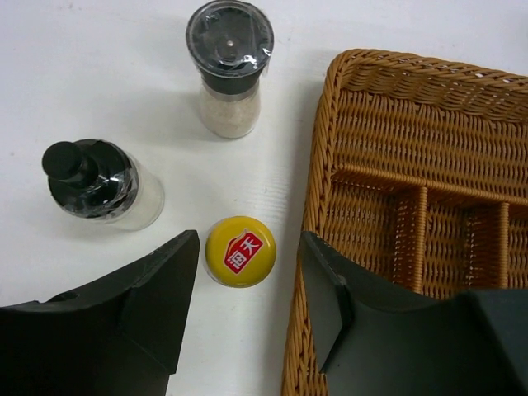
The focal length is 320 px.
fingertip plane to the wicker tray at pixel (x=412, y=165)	17.7 cm
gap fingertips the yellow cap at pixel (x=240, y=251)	0.7 cm
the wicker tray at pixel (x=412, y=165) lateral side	right
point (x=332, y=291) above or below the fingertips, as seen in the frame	below
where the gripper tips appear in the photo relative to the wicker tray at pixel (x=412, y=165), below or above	below
